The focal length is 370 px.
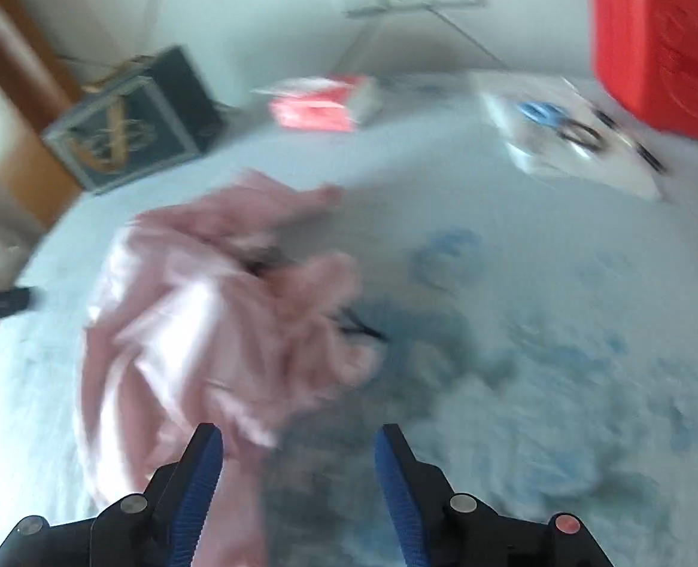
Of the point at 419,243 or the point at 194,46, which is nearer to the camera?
the point at 419,243

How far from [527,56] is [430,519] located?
77.7 cm

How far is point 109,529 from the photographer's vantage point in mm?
51

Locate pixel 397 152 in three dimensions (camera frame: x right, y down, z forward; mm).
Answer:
(58, -151, 403)

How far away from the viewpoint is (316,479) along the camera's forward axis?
0.715 ft

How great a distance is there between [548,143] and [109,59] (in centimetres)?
88.0

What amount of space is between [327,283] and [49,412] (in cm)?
37.2

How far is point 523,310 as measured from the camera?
0.256m

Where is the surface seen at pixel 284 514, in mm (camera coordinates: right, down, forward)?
(-40, 153, 207)

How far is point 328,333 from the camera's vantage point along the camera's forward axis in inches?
9.87

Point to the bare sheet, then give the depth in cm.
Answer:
[575,381], 21.4 cm

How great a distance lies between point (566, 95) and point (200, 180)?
0.552 m

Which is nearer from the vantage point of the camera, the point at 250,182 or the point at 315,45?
the point at 250,182

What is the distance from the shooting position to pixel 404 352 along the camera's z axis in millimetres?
259

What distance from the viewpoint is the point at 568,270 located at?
266mm

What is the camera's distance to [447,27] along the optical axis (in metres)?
0.550

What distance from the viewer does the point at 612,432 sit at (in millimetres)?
186

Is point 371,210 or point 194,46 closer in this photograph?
point 371,210
